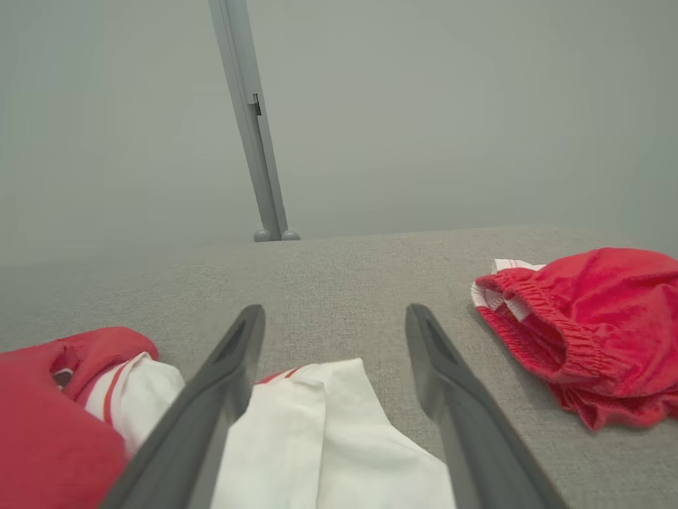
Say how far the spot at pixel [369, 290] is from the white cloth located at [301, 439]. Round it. 17 centimetres
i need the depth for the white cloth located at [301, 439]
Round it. Maybe 16 centimetres.
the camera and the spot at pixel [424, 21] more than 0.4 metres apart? Yep.
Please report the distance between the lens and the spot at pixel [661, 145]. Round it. Somewhere near 63 centimetres.
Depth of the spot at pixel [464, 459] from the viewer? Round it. Depth: 6 centimetres.
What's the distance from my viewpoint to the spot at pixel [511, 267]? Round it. Approximately 30 centimetres.
